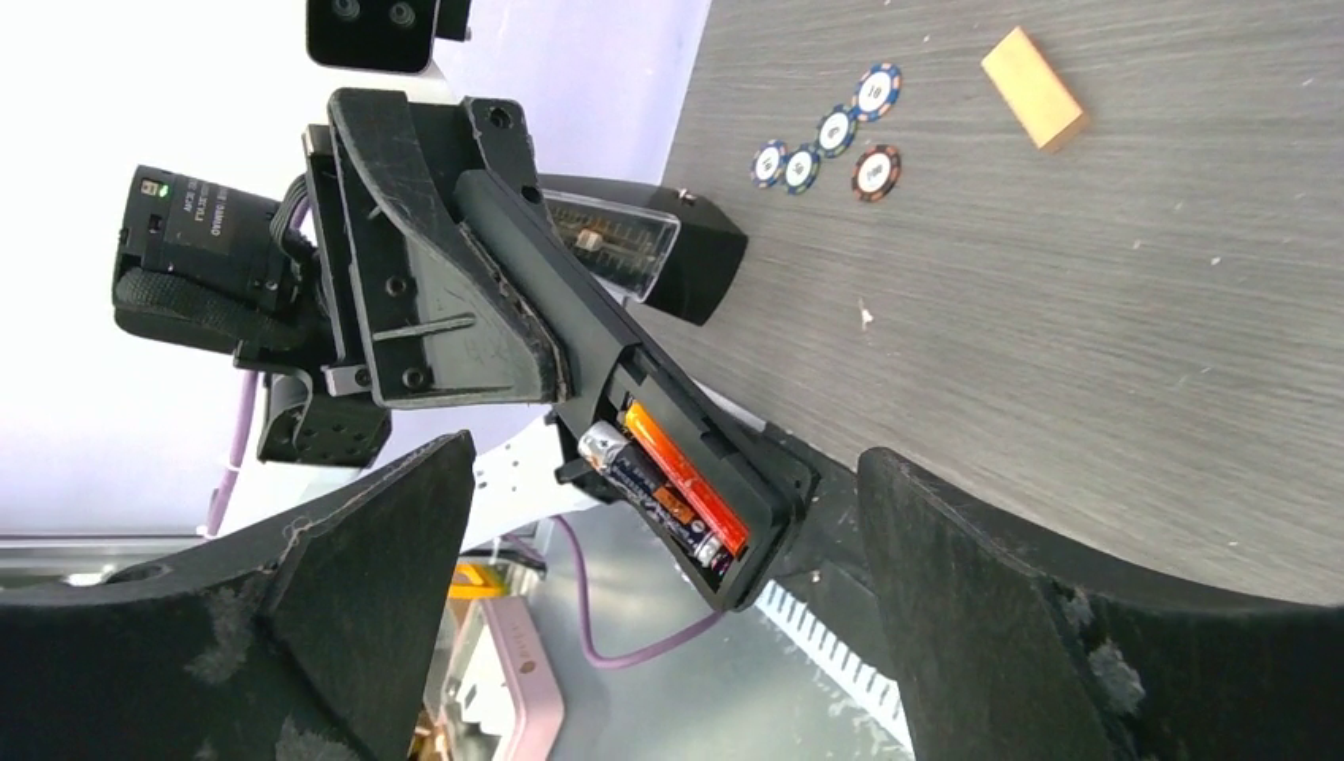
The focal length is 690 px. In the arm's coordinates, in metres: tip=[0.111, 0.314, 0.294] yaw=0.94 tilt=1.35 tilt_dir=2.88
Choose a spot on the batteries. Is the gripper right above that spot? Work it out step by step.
Batteries: at (674, 476)
Spot straight below the gripper: (666, 460)
Error right in the picture ≈ 0.002 m
Error up in the picture ≈ -0.003 m
Picture right, in the arm's axes = (cos(yaw), sin(yaw)) = (cos(0.94), sin(0.94)) = (0.590, 0.808)
Picture up, in the arm's axes = (-sin(yaw), cos(yaw)) = (-0.808, 0.590)
Move = error right × picture right + error up × picture up = 0.002 × (0.590, 0.808) + (-0.003) × (-0.808, 0.590) = (0.004, 0.000) m
Goal = tip + move = (0.111, 0.314) + (0.004, 0.000) = (0.115, 0.314) m
Length of the move = √(0.004² + 0.000²) = 0.004 m
Lined up (within 0.02 m)? 0.004 < 0.02, so yes
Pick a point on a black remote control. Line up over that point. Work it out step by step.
Black remote control: at (709, 439)
Spot straight below the gripper: (666, 460)
Error right in the picture ≈ 0.011 m
Error up in the picture ≈ 0.004 m
Picture right, in the arm's axes = (cos(yaw), sin(yaw)) = (cos(0.94), sin(0.94)) = (0.590, 0.808)
Picture up, in the arm's axes = (-sin(yaw), cos(yaw)) = (-0.808, 0.590)
Move = error right × picture right + error up × picture up = 0.011 × (0.590, 0.808) + 0.004 × (-0.808, 0.590) = (0.003, 0.011) m
Goal = tip + move = (0.111, 0.314) + (0.003, 0.011) = (0.114, 0.325) m
Length of the move = √(0.003² + 0.011²) = 0.011 m
Lined up to begin with (within 0.02 m)? 0.011 < 0.02, so yes
